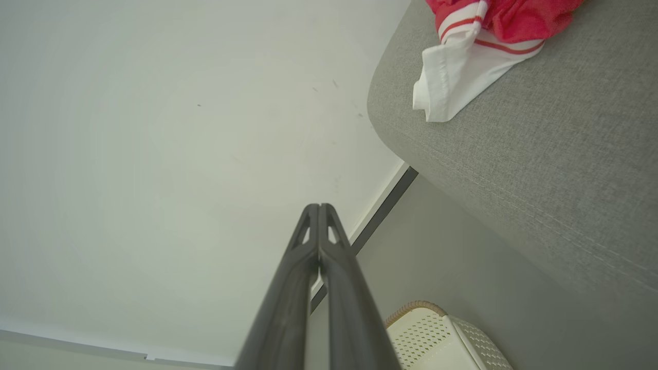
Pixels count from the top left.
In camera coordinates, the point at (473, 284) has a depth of 0.503 metres.
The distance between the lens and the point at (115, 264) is 0.711 metres.
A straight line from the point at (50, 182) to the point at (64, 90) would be 0.230 metres long.
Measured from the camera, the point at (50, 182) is 0.552 metres away.
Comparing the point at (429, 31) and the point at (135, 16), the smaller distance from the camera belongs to the point at (429, 31).
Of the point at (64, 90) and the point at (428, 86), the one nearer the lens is the point at (428, 86).
